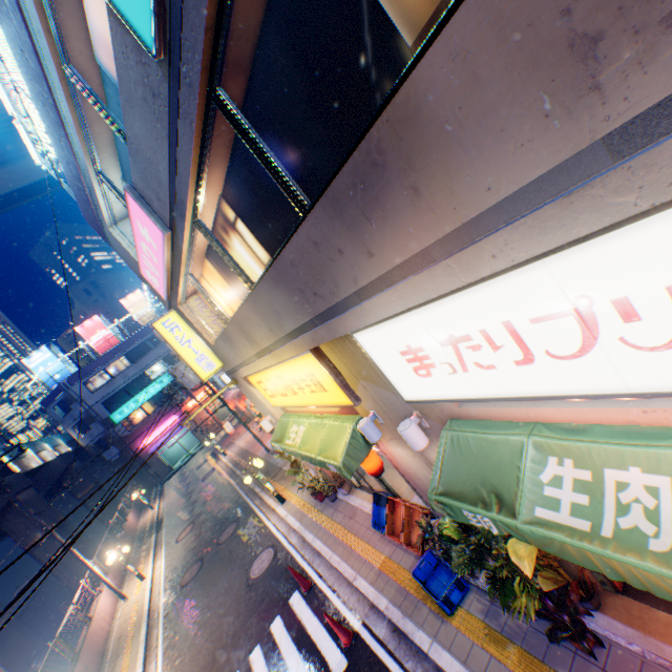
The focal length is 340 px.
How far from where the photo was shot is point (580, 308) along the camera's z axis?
92.5 inches

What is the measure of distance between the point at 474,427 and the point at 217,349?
8.55 metres

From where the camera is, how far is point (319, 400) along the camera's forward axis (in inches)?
297

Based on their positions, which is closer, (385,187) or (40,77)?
(385,187)

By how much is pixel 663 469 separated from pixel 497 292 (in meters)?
1.79

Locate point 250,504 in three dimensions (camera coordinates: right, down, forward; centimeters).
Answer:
(-433, 853, 1700)

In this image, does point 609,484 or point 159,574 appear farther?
point 159,574

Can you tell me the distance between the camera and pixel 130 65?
3.91 meters

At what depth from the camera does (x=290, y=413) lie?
35.4 feet

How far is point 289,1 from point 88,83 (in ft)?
17.1

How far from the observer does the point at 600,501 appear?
9.25 feet

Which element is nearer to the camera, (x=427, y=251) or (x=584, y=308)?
(x=584, y=308)

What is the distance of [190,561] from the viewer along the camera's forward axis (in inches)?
640

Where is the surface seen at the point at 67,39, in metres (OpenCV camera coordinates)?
(-4.08, -4.51, 5.11)

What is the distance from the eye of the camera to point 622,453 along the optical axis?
276 cm

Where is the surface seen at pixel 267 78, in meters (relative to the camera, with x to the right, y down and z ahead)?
(-0.73, -2.74, 3.57)

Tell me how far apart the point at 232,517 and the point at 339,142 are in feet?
60.9

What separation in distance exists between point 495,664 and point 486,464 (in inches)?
150

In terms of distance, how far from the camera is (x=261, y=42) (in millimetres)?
3334

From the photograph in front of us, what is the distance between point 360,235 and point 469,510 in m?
3.18

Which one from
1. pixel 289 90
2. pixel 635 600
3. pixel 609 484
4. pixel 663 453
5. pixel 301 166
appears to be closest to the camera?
pixel 663 453

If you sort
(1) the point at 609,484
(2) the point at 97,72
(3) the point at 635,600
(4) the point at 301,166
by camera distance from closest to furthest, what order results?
(1) the point at 609,484 → (4) the point at 301,166 → (3) the point at 635,600 → (2) the point at 97,72

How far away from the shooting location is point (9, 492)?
15805mm
